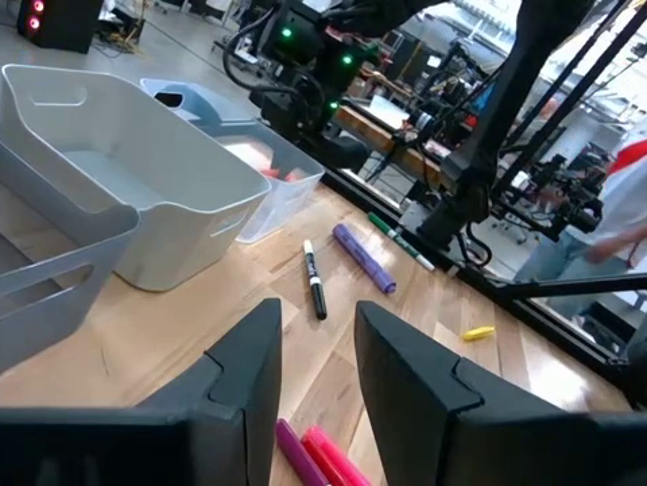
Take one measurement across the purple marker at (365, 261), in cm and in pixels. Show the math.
True size ≈ 12.2 cm
Endpoints: (334, 227), (393, 291)
Size in the image = sqrt((393 - 334)^2 + (291 - 227)^2) = 87 px
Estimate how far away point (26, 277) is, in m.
0.178
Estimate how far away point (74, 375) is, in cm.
24.7
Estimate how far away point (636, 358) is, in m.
0.693
